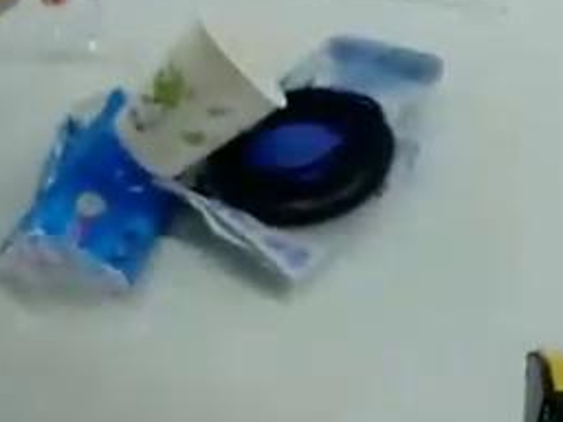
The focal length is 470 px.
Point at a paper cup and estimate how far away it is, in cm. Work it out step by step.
Location: (201, 100)
Edges: (157, 71), (227, 141)
Apparent span = √((227 - 157)² + (141 - 71)²) = 99 px
Actual span ≈ 5.3 cm
Depth = focal length · actual span / apparent span = 470 · 5.3 / 99 = 25.2 cm
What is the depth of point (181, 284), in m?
0.24
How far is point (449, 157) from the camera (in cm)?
28.4
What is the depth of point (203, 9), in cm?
52.2
